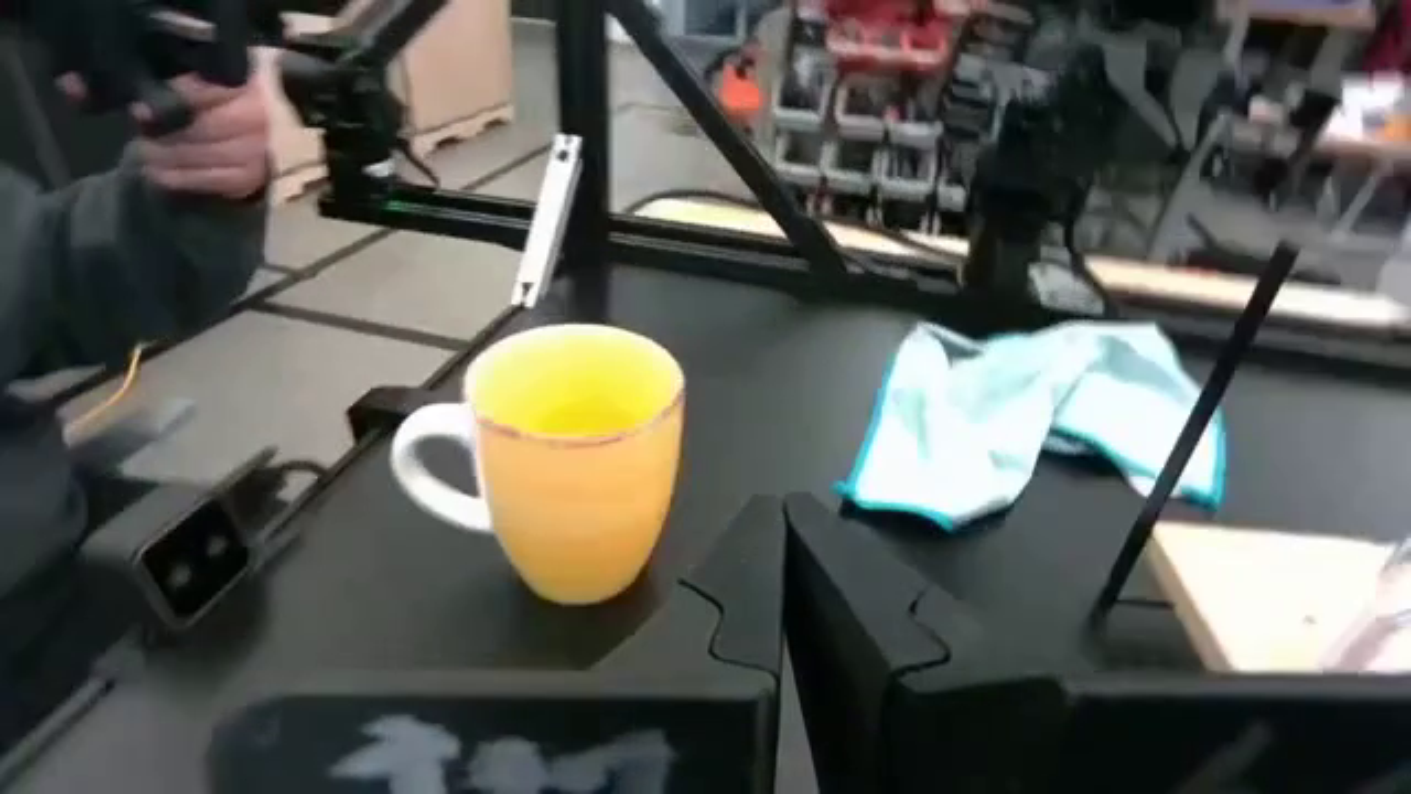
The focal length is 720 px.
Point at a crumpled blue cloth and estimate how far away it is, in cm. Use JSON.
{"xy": [1015, 409], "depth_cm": 43.7}
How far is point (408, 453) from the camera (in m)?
0.291
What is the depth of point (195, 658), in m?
0.285
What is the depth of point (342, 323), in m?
2.197
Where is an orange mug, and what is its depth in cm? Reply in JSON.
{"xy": [578, 466], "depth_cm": 25.7}
